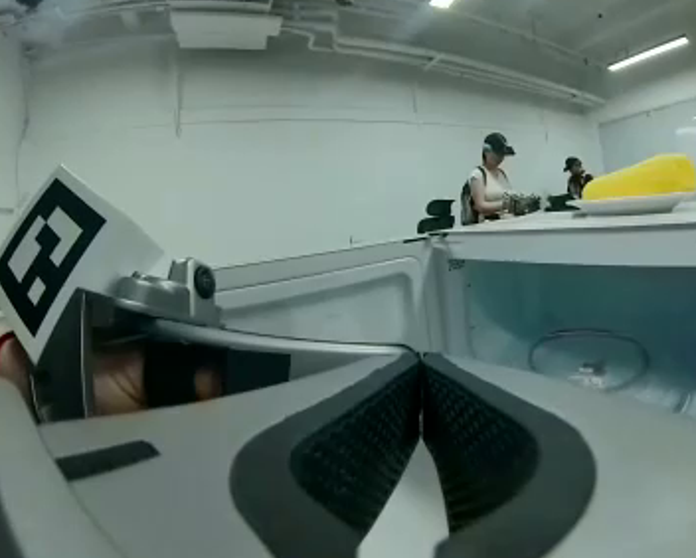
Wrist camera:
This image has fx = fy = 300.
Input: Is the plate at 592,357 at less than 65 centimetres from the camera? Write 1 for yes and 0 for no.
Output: 1
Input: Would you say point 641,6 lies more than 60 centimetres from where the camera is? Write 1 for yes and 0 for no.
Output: 1
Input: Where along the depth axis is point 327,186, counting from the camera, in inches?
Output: 123.5 inches
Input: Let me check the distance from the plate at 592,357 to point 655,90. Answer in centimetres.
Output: 564.4 centimetres
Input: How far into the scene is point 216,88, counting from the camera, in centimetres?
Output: 277.8 centimetres
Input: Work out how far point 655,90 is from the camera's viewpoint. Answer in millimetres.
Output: 2444 millimetres
